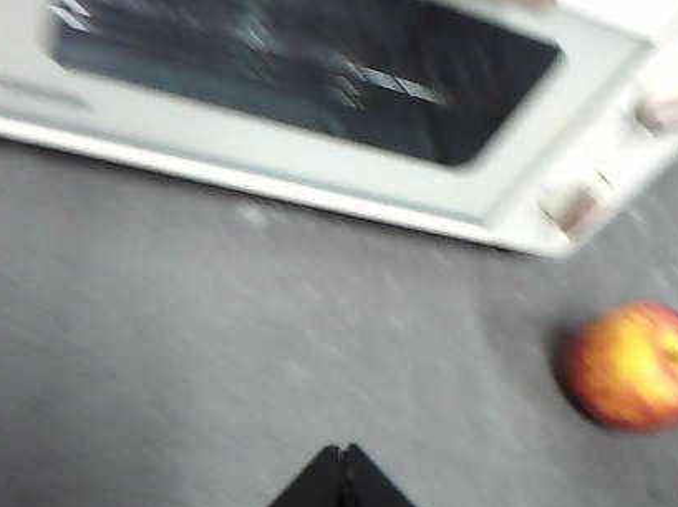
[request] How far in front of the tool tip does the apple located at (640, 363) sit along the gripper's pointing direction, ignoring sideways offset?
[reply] roughly 0.271 m
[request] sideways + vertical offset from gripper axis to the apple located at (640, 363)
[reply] right: 0.167 m, down: 0.100 m
